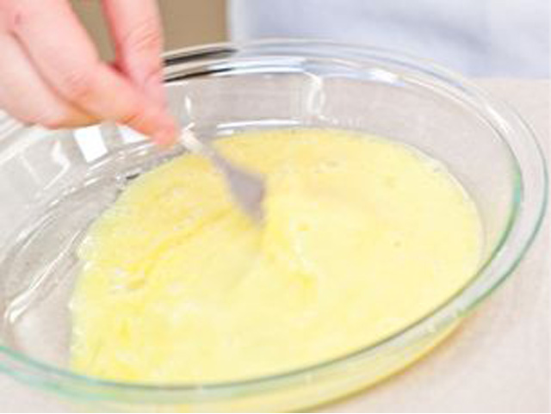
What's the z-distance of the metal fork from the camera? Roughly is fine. 29 inches
